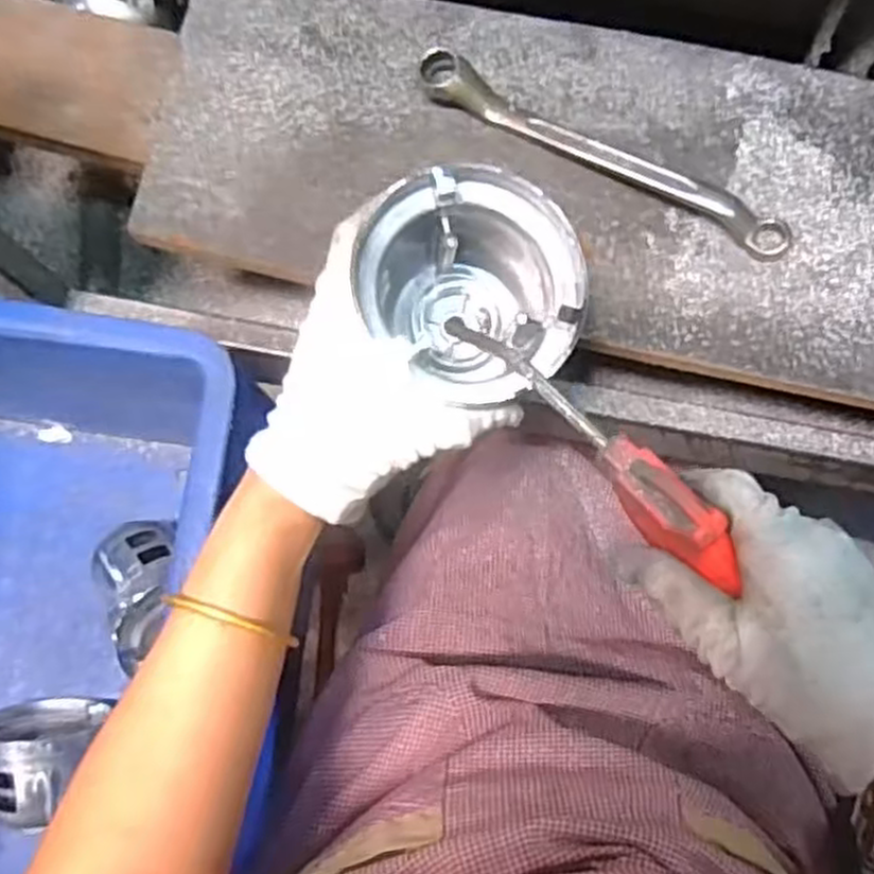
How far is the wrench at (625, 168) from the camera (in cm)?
43.6
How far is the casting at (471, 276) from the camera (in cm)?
35.6
